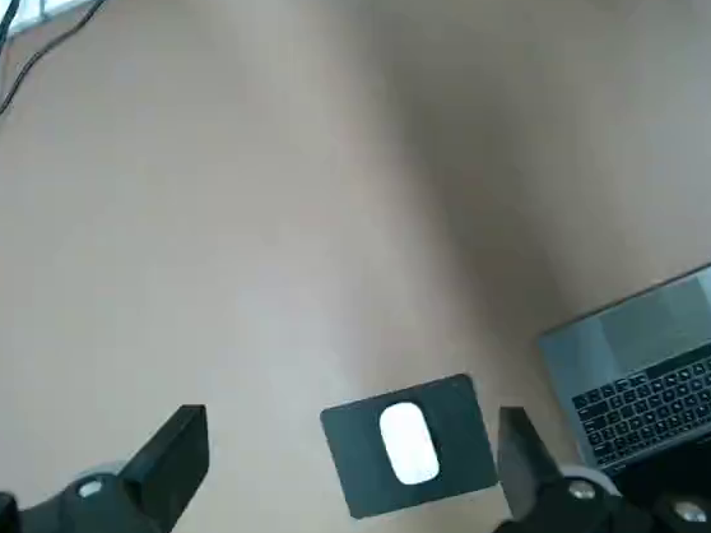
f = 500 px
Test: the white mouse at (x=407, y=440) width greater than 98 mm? No
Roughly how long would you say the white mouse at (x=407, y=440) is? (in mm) 113 mm
